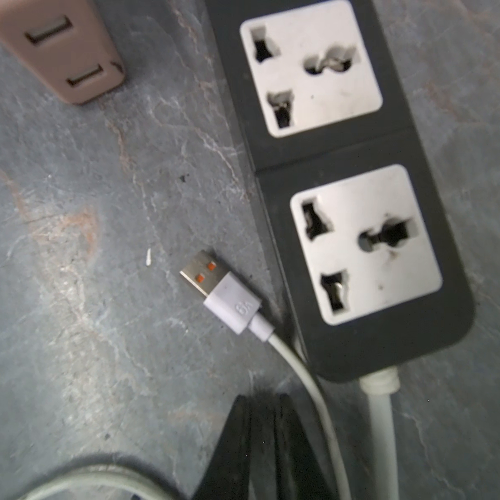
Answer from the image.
nearer jaws the plug at column 52, row 33 vs the power strip at column 380, row 297: power strip
